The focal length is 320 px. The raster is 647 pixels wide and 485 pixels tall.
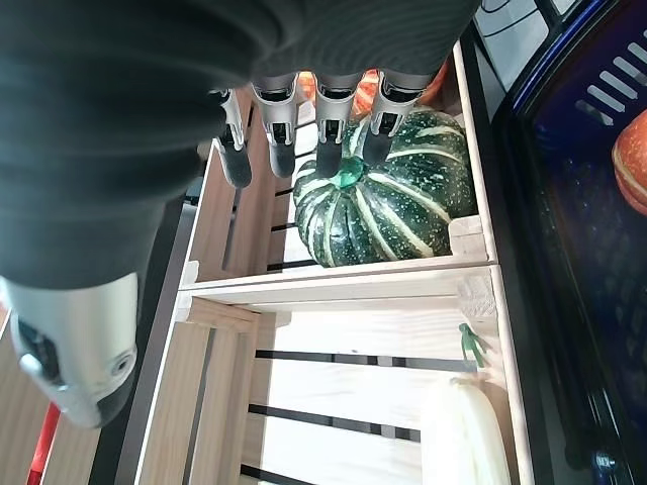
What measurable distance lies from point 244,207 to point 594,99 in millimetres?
466

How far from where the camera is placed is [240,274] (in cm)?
44.3

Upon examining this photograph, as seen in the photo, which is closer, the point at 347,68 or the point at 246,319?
the point at 347,68

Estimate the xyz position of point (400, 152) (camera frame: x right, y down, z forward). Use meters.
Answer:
(0.086, -0.098, 0.299)

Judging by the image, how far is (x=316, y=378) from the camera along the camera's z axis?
379 mm

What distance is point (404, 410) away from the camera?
0.319 metres

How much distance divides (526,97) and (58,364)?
1.649 feet

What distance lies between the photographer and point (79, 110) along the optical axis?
0.050 metres

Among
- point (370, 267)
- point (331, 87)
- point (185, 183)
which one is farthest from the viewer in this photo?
point (370, 267)

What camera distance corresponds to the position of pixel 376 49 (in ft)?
0.257

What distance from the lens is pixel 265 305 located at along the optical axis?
15.65 inches

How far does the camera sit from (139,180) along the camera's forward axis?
2.37 inches

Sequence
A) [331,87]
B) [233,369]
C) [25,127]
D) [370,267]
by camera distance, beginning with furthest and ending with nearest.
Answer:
[233,369], [370,267], [331,87], [25,127]

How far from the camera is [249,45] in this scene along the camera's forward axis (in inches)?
2.45

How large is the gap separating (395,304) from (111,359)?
0.950ft

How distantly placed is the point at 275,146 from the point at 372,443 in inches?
11.97

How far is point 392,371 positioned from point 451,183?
19.6 cm

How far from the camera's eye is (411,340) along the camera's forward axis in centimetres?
33.4

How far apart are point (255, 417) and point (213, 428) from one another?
5.3 cm

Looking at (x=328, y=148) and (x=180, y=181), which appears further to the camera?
(x=328, y=148)

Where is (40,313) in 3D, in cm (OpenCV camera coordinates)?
(-5.7, 1.2, 6.8)

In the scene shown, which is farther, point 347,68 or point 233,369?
point 233,369

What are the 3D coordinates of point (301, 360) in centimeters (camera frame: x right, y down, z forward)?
(-0.8, 12.7, 39.6)
